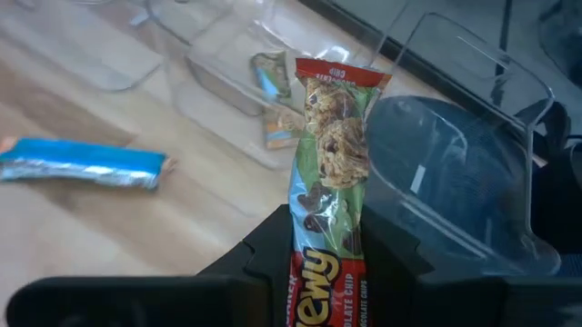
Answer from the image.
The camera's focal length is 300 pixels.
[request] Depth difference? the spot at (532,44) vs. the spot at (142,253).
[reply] 210.1 centimetres
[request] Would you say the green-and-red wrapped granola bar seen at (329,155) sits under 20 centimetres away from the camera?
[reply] Yes
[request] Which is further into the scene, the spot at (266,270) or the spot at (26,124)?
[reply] The spot at (26,124)
